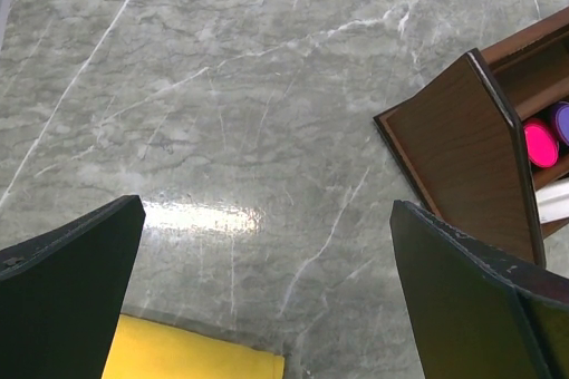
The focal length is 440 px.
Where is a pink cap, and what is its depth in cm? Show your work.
Position in the image: (543, 148)
Opposite edges: (538, 120), (546, 167)
Size in the image = √((546 − 538)² + (167 − 120)²) = 48 px
True size ≈ 2.7 cm
Distance = focal length × true size / size in the image = 440 × 2.7 / 48 = 24.8 cm
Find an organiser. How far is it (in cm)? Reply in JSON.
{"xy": [454, 137], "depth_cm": 26.4}
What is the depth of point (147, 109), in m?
0.34
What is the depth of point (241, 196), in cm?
33.1
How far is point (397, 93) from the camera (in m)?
0.36
